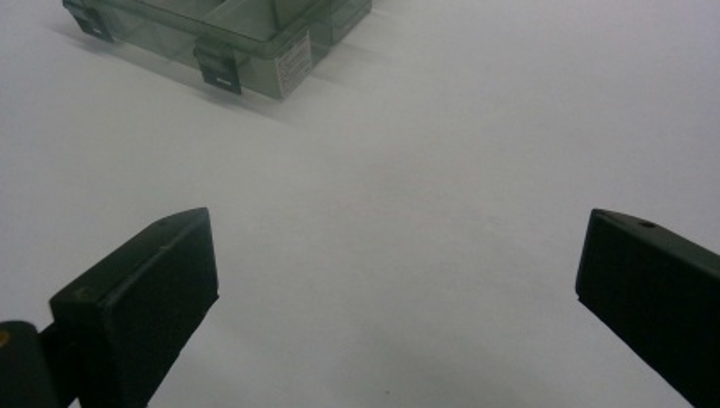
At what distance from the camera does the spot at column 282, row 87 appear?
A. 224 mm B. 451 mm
A
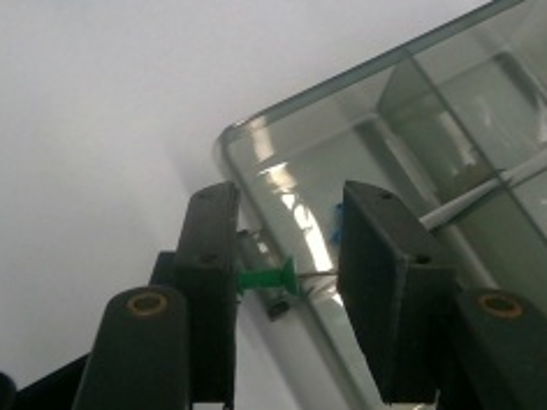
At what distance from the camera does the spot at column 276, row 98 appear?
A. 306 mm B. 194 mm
B
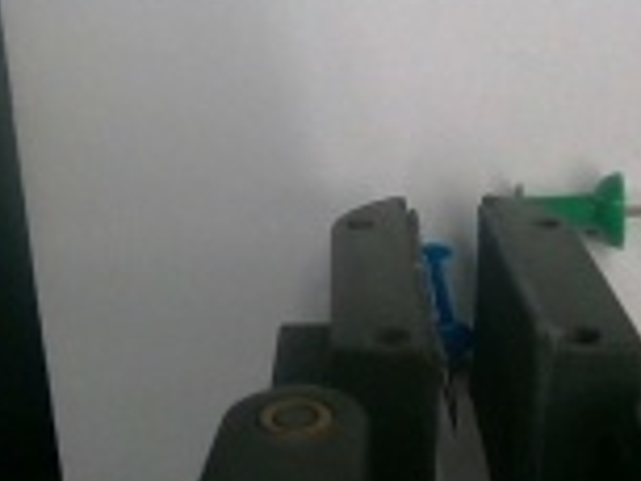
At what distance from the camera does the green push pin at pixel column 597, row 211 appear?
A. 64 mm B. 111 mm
B
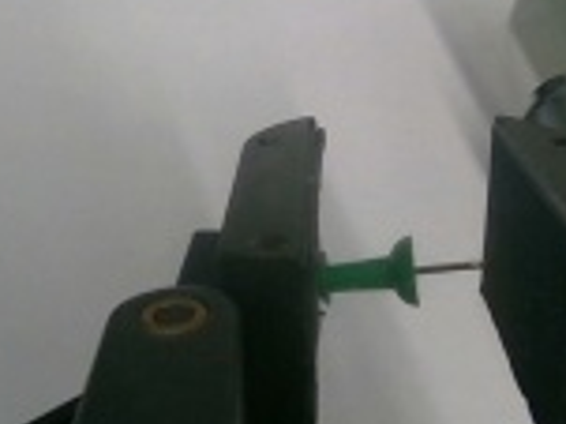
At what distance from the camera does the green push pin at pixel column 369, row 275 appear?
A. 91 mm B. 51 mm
A
